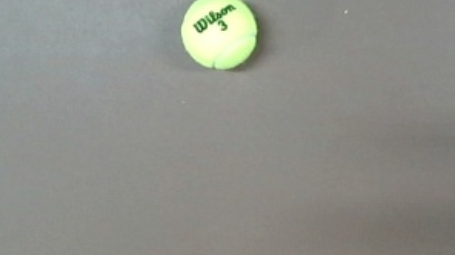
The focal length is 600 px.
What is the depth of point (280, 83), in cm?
59.5
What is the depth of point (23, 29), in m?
0.58
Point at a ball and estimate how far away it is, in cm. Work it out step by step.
Position in the image: (219, 31)
Edges: (182, 31), (257, 31)
Span in the image = 257 - 182 = 75 px
Physical span ≈ 6.8 cm
Depth = focal length · physical span / span in the image = 600 · 6.8 / 75 = 54.4 cm
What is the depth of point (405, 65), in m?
0.59
